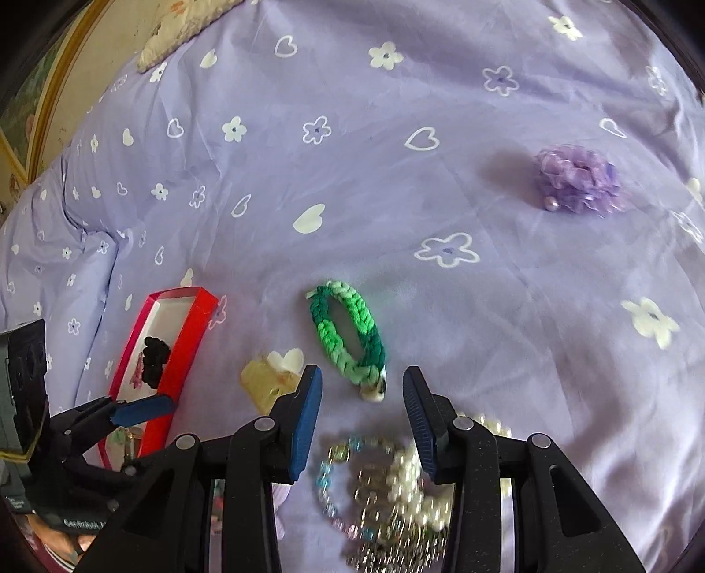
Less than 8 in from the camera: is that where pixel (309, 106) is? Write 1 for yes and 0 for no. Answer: 0
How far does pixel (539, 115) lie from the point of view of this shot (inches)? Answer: 7.6 in
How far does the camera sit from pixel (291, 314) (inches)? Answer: 8.0 in
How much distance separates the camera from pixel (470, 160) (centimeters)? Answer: 20.7 cm
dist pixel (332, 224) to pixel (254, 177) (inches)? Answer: 7.7 in
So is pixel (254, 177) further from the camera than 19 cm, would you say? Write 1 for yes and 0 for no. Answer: 1
